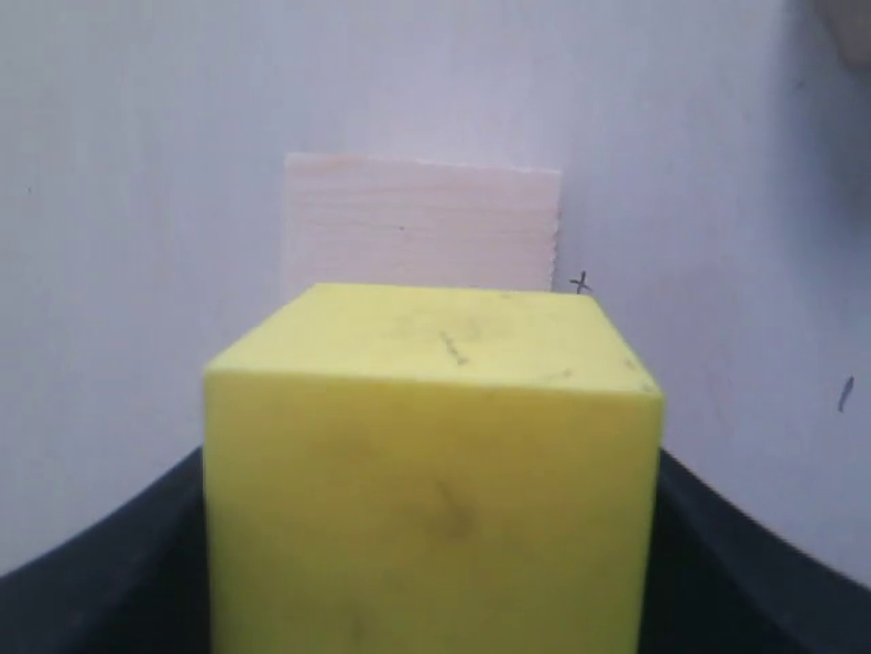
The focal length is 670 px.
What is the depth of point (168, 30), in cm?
27.4
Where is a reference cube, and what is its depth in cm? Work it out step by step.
Position in the image: (433, 477)
Edges: (206, 469), (656, 469)
Span in the image = 656 − 206 = 450 px
Physical span ≈ 6.0 cm
Distance from the camera = focal length × physical span / span in the image = 670 × 6.0 / 450 = 8.9 cm
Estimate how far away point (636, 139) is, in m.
0.25
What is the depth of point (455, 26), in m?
0.26
